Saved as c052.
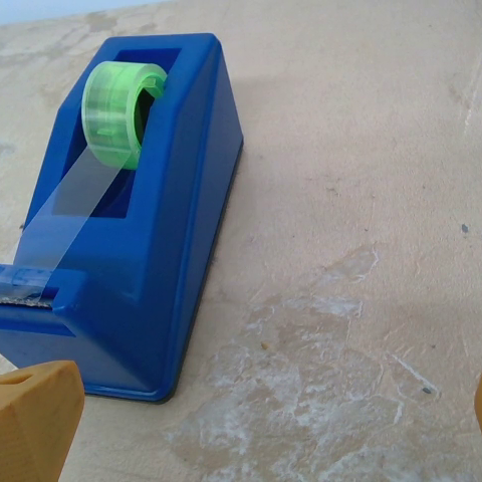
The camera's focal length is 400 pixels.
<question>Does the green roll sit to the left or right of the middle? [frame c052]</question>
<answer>left</answer>
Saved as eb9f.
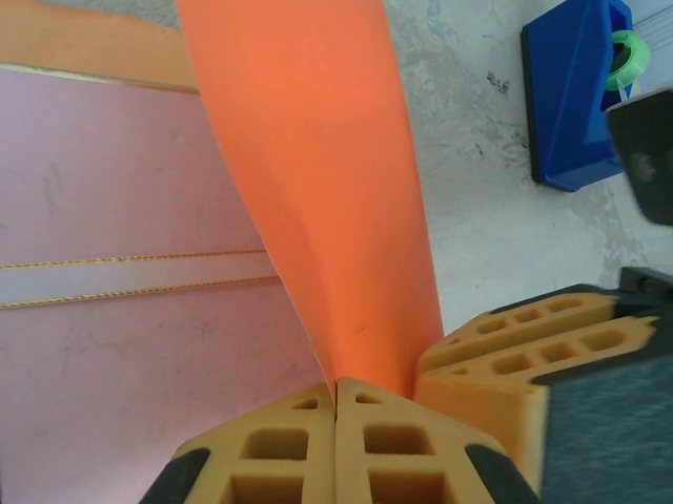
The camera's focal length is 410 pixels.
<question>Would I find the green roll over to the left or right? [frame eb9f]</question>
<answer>right</answer>
